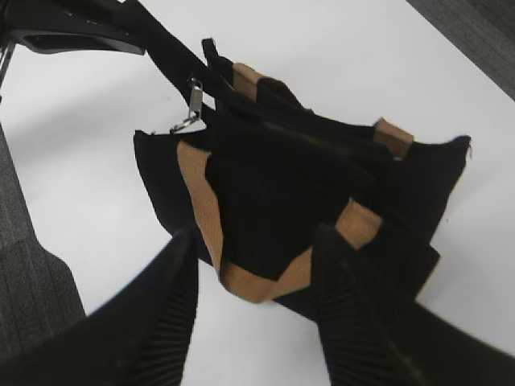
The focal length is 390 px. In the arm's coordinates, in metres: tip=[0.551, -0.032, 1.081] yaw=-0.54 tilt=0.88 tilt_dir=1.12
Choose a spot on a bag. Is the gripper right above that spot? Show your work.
Bag: pixel (282, 185)
Where the gripper would land: (282, 336)
Gap right in the picture: about 0.007 m
Gap up in the picture: about 0.093 m
Picture right, in the arm's axes = (cos(yaw), sin(yaw)) = (cos(-0.54), sin(-0.54)) = (0.858, -0.514)
Picture up, in the arm's axes = (-sin(yaw), cos(yaw)) = (0.514, 0.858)
Move = gap right * picture right + gap up * picture up = 0.007 * (0.858, -0.514) + 0.093 * (0.514, 0.858) = (0.054, 0.076) m
Goal = tip + move = (0.551, -0.032) + (0.054, 0.076) = (0.605, 0.044) m
Distance to move = sqrt(0.054^2 + 0.076^2) = 0.093 m
Lined up (within 0.02 m)? 0.093 >= 0.02, so no
